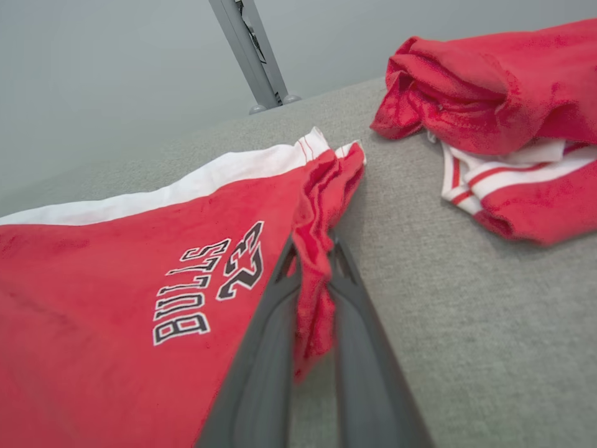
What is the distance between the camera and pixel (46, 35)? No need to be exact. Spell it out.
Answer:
twenty inches
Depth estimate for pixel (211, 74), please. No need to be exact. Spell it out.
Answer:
twenty-two inches
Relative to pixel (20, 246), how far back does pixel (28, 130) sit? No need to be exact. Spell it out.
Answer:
eighteen inches
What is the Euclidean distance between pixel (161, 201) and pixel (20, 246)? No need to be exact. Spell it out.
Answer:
four inches
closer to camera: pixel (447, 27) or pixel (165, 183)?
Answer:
pixel (165, 183)
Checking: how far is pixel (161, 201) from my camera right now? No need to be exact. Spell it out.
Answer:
eight inches
